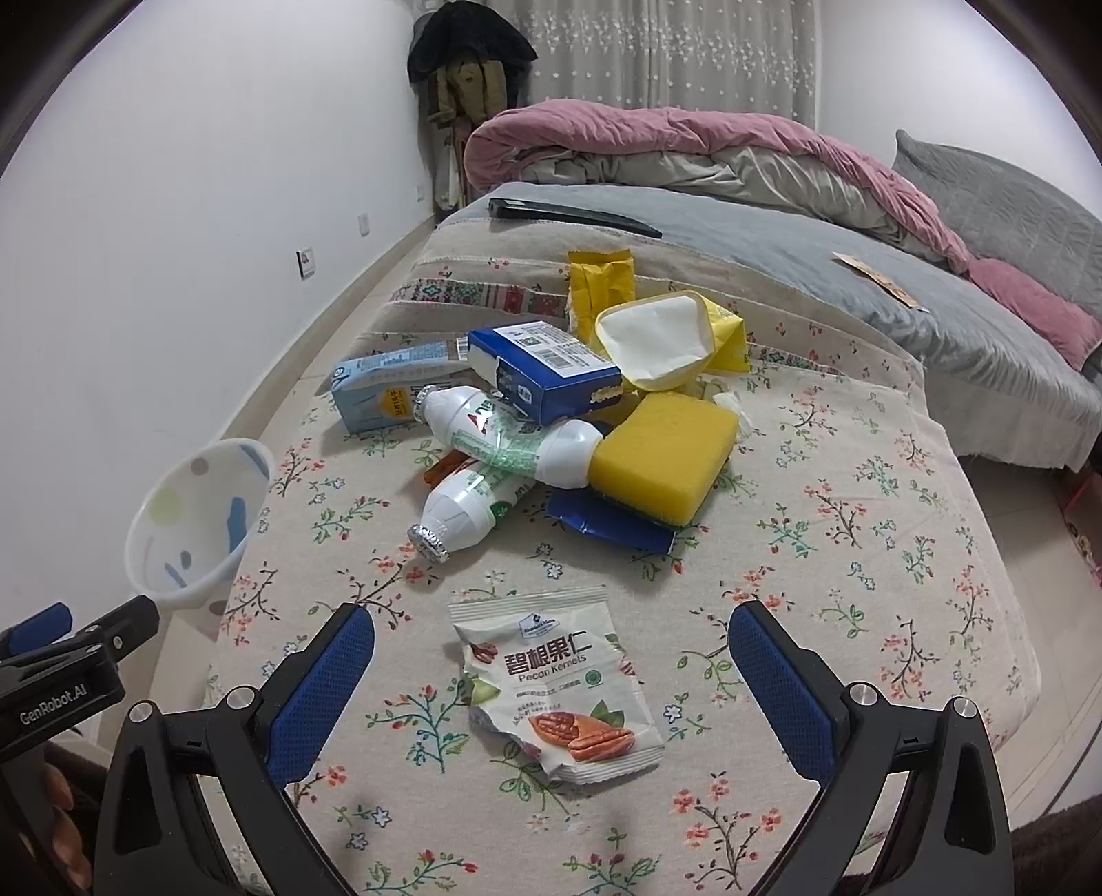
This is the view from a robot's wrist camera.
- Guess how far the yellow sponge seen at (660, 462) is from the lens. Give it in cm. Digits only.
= 21.1
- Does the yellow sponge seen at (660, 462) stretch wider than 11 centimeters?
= Nope.
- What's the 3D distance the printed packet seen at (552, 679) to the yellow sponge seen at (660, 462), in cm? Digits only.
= 11.9
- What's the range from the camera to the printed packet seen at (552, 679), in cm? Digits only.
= 18.1
